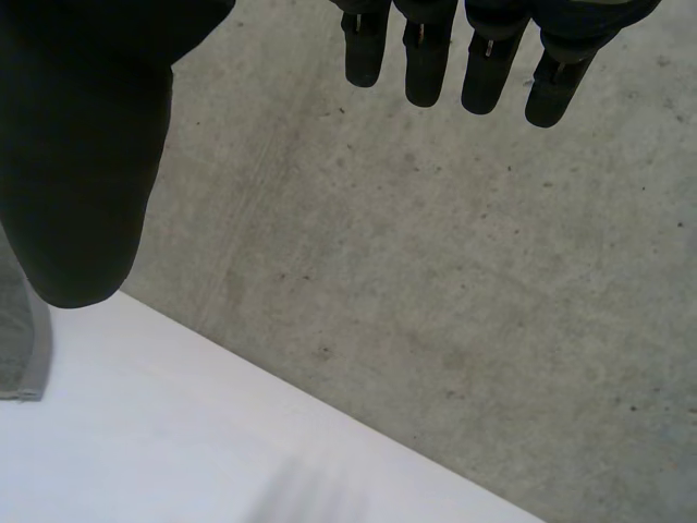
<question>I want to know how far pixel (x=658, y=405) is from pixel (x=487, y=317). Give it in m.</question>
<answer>Looks like 0.260 m.</answer>
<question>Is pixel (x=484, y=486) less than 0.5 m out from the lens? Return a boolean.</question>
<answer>False</answer>
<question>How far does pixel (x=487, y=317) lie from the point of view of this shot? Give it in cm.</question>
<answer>Depth: 63.3 cm.</answer>
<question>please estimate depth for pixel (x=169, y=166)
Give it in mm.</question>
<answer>717 mm, roughly.</answer>
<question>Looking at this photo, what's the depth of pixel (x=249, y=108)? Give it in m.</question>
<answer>0.686 m or so.</answer>
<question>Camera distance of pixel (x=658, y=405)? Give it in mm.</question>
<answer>Its depth is about 594 mm.</answer>
